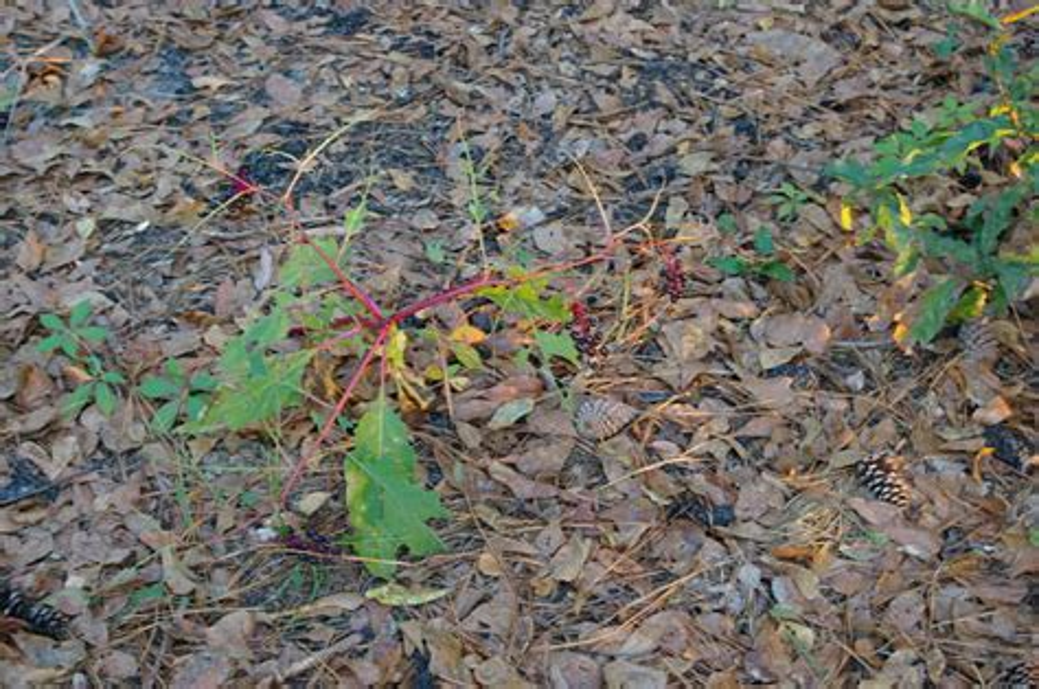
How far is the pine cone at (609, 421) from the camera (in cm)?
248.0
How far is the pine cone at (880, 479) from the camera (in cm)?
239.3
